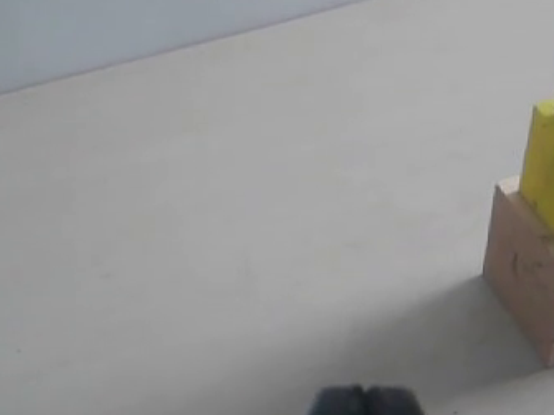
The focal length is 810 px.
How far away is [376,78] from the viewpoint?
66.9 centimetres

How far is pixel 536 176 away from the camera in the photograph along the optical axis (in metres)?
0.422

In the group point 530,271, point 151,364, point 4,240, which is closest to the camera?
point 530,271

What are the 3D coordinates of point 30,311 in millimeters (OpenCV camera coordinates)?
(-150, 65, 521)

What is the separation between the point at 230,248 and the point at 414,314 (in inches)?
5.19

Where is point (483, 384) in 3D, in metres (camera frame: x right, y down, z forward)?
(0.117, 0.101, 0.452)

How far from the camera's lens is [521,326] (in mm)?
472

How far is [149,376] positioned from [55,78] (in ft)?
1.037

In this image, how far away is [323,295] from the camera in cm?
50.9

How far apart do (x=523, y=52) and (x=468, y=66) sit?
53 millimetres

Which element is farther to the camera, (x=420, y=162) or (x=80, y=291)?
(x=420, y=162)

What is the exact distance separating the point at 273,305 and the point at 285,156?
140 mm

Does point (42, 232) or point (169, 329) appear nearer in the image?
point (169, 329)

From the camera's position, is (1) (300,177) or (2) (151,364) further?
(1) (300,177)

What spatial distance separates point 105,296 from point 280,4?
33.0cm

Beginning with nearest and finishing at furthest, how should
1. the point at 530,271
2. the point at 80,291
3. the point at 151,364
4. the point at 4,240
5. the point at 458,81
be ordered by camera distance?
the point at 530,271 < the point at 151,364 < the point at 80,291 < the point at 4,240 < the point at 458,81

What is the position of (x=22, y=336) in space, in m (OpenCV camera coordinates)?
(-0.151, 0.078, 0.508)

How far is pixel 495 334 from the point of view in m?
0.475

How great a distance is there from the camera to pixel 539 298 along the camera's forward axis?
1.445ft

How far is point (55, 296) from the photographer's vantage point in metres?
0.528

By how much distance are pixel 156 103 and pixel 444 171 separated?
0.238m

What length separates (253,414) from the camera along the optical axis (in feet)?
1.487

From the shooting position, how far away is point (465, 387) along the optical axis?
45.2 centimetres
